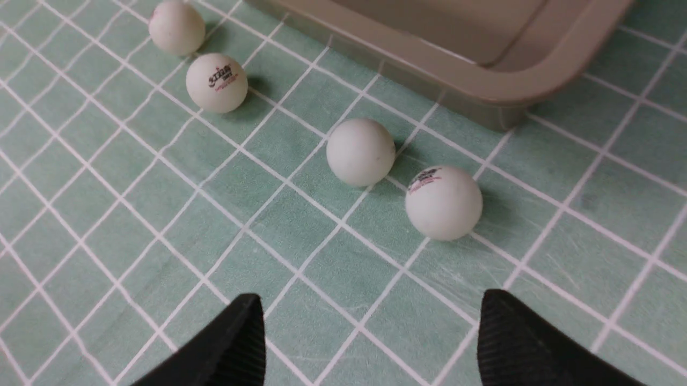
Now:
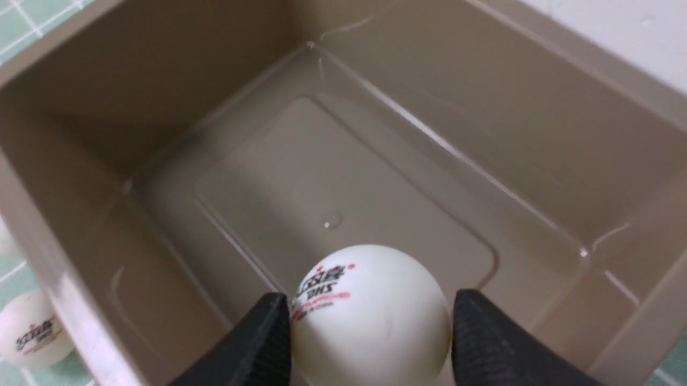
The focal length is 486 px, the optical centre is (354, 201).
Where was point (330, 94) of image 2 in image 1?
out of view
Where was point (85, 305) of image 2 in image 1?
out of view
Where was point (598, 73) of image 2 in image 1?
out of view
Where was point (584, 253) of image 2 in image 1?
out of view
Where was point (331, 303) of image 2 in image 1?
moved
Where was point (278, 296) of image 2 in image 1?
on the gripper
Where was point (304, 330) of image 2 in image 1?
moved
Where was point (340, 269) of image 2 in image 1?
moved
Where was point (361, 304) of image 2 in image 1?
moved
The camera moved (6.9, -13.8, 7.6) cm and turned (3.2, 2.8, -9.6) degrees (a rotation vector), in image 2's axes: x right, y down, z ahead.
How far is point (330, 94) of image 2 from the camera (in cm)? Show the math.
Same point in image 1: out of view, so can't triangulate
Estimated depth ≈ 31.7 cm
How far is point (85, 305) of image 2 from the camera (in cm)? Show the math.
Same point in image 1: out of view, so can't triangulate
Estimated depth ≈ 17.6 cm
